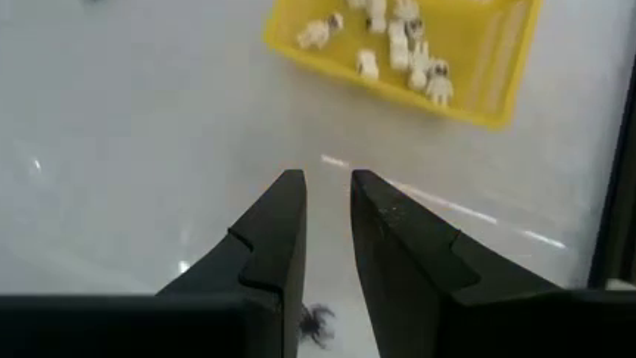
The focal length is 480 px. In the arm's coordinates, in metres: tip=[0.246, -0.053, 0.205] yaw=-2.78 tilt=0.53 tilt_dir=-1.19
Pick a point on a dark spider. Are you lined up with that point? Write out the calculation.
Dark spider: at (314, 327)
Spot straight below the gripper: (312, 200)
Gap right in the image ≈ 0.001 m
Gap up in the image ≈ -0.080 m
Image right, in the arm's axes = (cos(yaw), sin(yaw)) = (cos(-2.78), sin(-2.78)) = (-0.935, -0.354)
Image up, in the arm's axes = (-sin(yaw), cos(yaw)) = (0.354, -0.935)
Move = gap right × image right + gap up × image up = 0.001 × (-0.935, -0.354) + (-0.080) × (0.354, -0.935) = (-0.029, 0.074) m
Goal = tip + move = (0.246, -0.053) + (-0.029, 0.074) = (0.217, 0.021) m
Distance to move = √((-0.029)² + 0.074²) = 0.079 m
Lined up (within 0.02 m)? 0.079 ≥ 0.02, so no
